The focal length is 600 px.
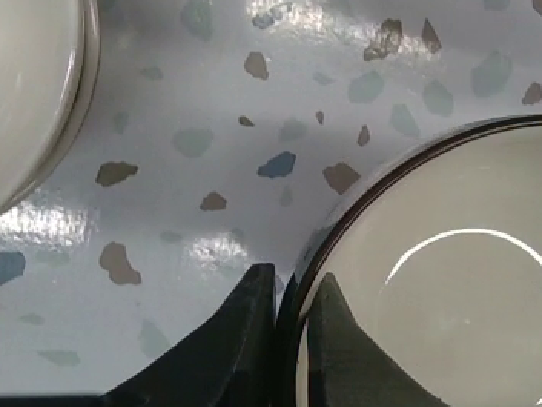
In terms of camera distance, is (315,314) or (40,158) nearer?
(315,314)

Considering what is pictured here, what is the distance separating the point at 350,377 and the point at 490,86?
195 millimetres

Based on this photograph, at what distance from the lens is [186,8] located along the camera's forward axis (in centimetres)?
22.0

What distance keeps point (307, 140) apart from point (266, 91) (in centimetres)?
2.5

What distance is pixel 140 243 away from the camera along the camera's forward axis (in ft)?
0.78

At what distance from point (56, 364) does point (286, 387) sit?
15.3 cm

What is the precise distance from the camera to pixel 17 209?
0.23m

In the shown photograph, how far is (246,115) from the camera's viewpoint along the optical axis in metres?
0.23

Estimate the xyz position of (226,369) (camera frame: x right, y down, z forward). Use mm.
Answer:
(-6, 24, 87)

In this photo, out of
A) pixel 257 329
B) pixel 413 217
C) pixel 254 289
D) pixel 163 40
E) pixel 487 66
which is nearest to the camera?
pixel 257 329

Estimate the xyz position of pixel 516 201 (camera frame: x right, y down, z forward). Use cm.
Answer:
(6.8, 0.0, 16.1)

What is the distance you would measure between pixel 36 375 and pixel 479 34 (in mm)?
223

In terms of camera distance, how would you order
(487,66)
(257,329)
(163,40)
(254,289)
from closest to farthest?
1. (257,329)
2. (254,289)
3. (163,40)
4. (487,66)

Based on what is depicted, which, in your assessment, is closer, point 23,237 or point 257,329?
point 257,329

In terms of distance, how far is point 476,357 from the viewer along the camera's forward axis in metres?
0.17

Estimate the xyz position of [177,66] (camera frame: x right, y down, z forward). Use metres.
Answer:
(-0.034, -0.051, 0.224)

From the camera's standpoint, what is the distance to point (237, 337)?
0.330ft

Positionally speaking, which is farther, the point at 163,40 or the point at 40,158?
the point at 163,40

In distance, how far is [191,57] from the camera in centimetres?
22.4

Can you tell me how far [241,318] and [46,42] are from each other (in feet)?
0.29

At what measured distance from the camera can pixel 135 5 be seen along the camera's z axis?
0.22 metres

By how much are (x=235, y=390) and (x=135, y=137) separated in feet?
0.53

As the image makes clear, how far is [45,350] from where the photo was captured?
24.0 centimetres
